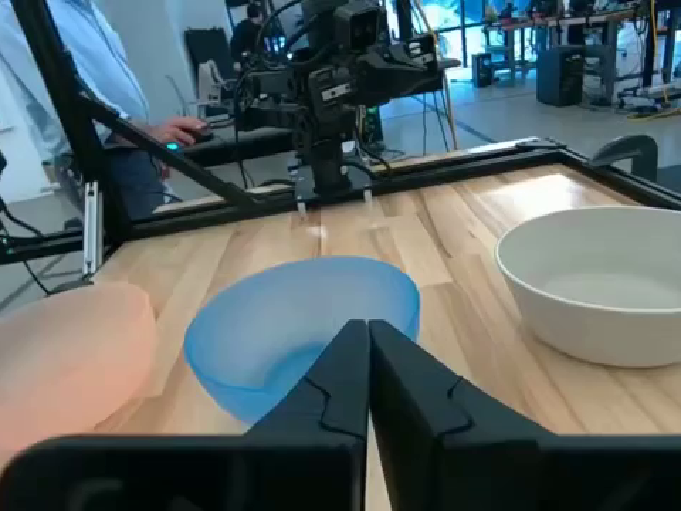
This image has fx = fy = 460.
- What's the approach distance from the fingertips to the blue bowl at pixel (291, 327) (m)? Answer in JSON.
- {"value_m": 0.238}
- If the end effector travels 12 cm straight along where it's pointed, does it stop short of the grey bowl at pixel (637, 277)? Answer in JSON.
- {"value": true}
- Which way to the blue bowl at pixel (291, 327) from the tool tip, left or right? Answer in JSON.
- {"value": "left"}
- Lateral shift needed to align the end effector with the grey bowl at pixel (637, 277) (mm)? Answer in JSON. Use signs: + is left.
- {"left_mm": -259}
